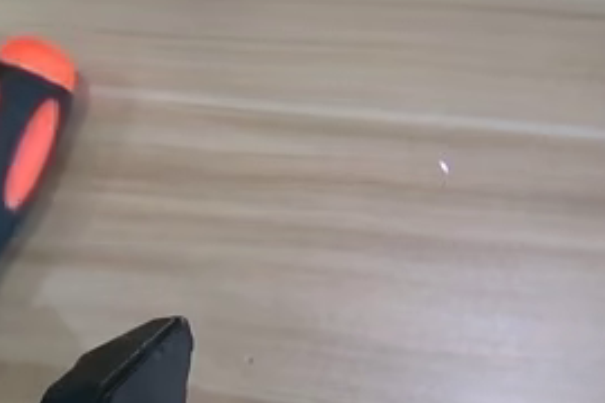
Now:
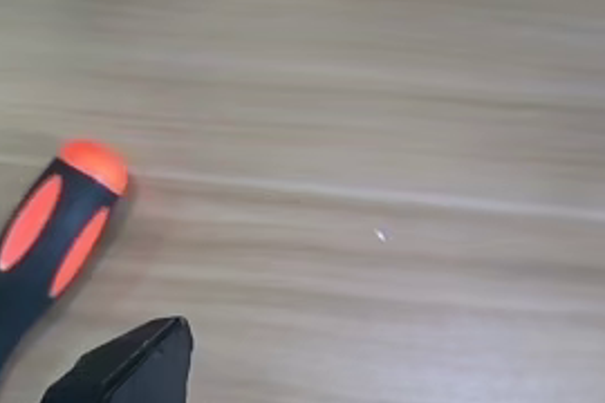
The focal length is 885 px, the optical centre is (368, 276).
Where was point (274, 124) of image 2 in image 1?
[317, 41]
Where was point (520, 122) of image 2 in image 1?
[600, 36]
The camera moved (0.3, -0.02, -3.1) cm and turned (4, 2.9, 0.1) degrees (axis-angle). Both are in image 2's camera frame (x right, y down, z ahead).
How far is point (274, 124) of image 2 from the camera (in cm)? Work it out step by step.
Match in image 1: (317, 41)
Lens distortion: small
Without the rotation = (317, 41) rotated by (-4, -2.9, -0.1) degrees = (273, 105)
Disparity in y = 105 - 124 = -19 px
Pixels from centre = 105 - 276 = -171 px
Depth = (focal length * move down - pixels from centre * move ahead) / disparity = (885 * (-0.02) - (-171) * (-3.1)) / (-19) = (-17.7 - 530.1) / (-19) = -547.8 / (-19) = 28.8 cm
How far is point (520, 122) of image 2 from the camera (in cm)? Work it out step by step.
Match in image 1: (600, 36)
Lens distortion: small
Without the rotation = (600, 36) rotated by (-4, -2.9, -0.1) degrees = (549, 103)
Disparity in x = 549 - 520 = 29 px
Pixels from centre = 549 - 368 = 181 px
Depth = (focal length * move right - pixels from centre * move ahead) / disparity = (885 * 0.3 - 181 * (-3.1)) / 29 = (265.5 - (-561.1)) / 29 = 826.6 / 29 = 28.5 cm
